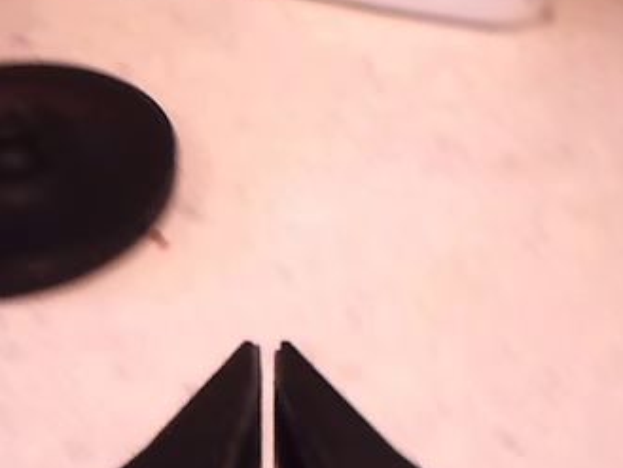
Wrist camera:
farther target (the surface at x=516, y=59, the surface at x=330, y=213) ... surface at x=516, y=59
more distant of the surface at x=158, y=370 / the surface at x=228, y=101 ... surface at x=228, y=101
the surface at x=158, y=124 camera distance (metres) ... 0.420
range the surface at x=555, y=220 to the surface at x=330, y=213 (metres) ... 0.107
depth reading for the surface at x=243, y=188 (metres) ... 0.416
